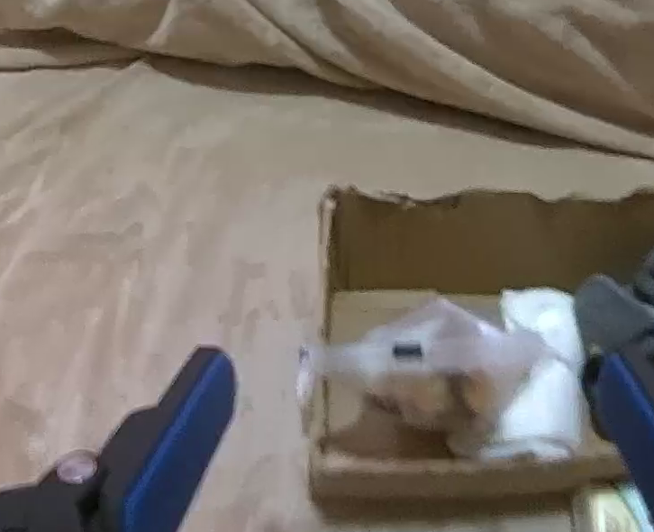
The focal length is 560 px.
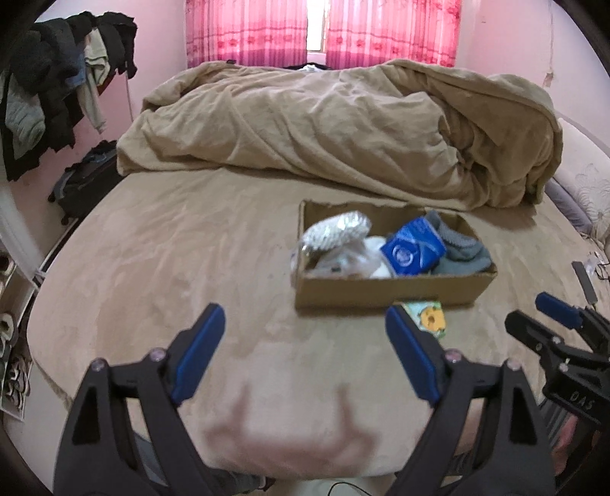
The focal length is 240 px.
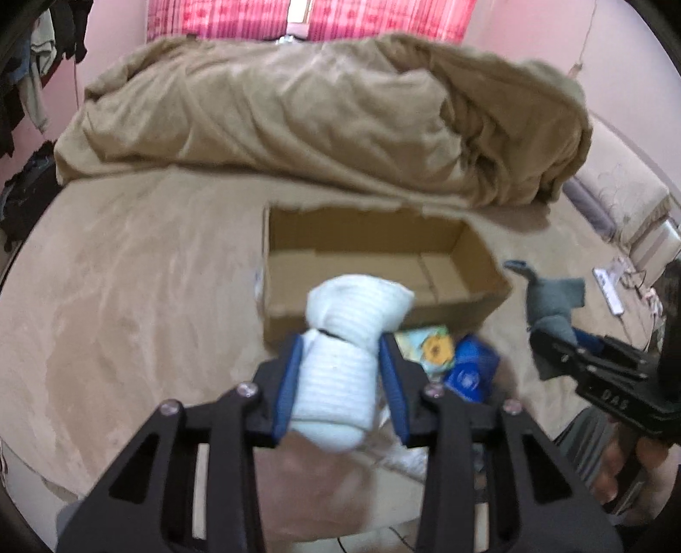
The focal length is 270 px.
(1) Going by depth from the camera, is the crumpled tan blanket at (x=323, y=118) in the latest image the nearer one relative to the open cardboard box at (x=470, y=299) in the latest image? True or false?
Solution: false
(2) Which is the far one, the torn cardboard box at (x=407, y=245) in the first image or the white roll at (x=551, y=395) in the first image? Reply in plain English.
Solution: Ranking the torn cardboard box at (x=407, y=245) in the first image and the white roll at (x=551, y=395) in the first image by depth, the farther comes out as the torn cardboard box.
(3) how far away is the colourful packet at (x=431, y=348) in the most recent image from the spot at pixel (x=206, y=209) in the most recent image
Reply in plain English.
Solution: The actual distance between the spot at pixel (x=206, y=209) in the most recent image and the colourful packet at (x=431, y=348) in the most recent image is close to 335 millimetres.
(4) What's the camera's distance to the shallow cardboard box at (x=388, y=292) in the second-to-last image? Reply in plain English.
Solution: The image puts the shallow cardboard box at (x=388, y=292) in the second-to-last image at a depth of 230 millimetres.
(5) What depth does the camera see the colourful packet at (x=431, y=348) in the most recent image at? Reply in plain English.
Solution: The camera is separated from the colourful packet at (x=431, y=348) in the most recent image by 235 millimetres.
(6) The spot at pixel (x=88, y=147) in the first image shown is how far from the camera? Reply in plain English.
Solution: The image puts the spot at pixel (x=88, y=147) in the first image shown at a depth of 379 millimetres.
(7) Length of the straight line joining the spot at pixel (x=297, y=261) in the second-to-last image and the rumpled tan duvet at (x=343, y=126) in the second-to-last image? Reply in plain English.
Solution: A straight line from the spot at pixel (x=297, y=261) in the second-to-last image to the rumpled tan duvet at (x=343, y=126) in the second-to-last image would be 293 millimetres long.
